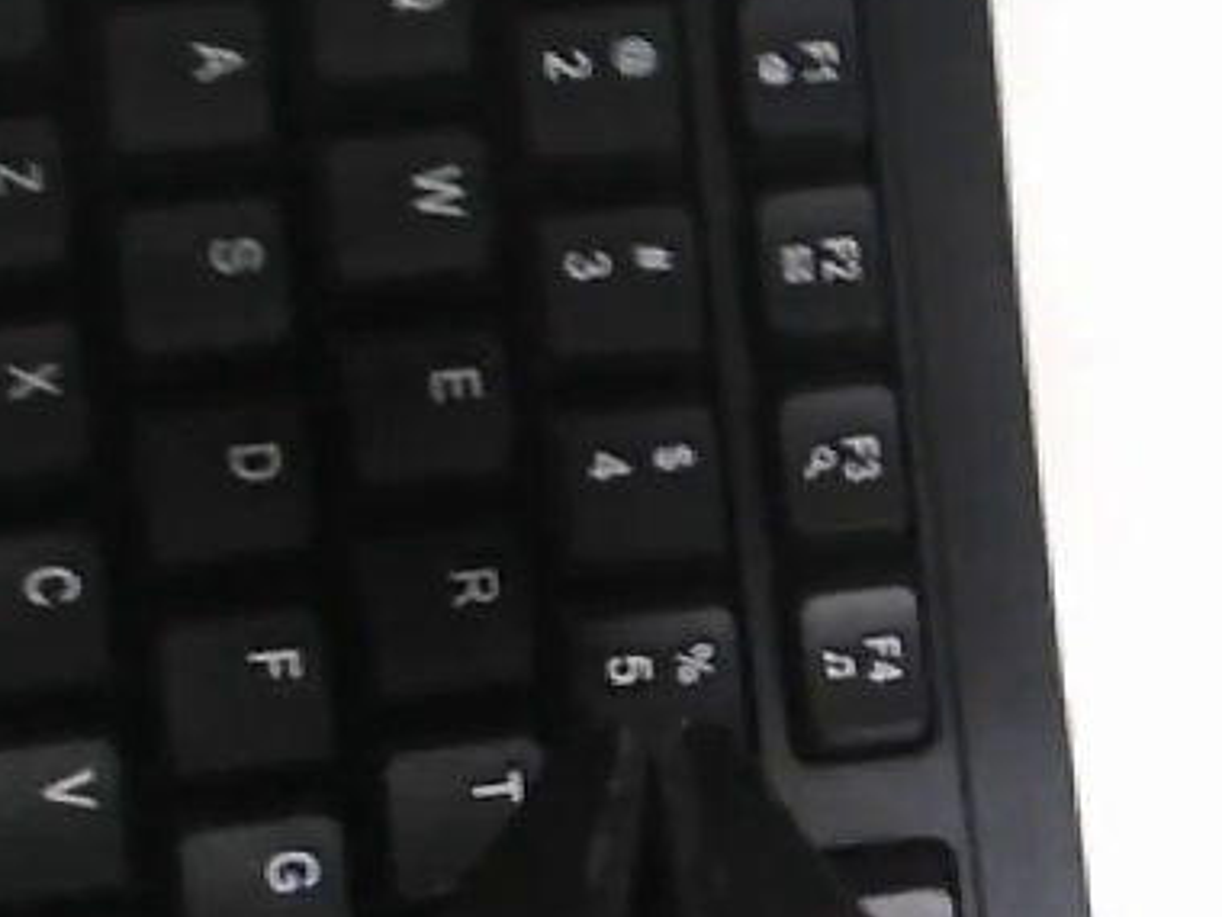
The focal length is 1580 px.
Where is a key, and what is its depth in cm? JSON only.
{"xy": [40, 815], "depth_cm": 14.3}
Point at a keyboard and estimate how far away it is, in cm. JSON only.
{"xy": [303, 287], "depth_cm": 14.7}
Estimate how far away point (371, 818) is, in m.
0.15
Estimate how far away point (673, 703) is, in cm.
14.6
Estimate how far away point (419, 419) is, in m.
0.15
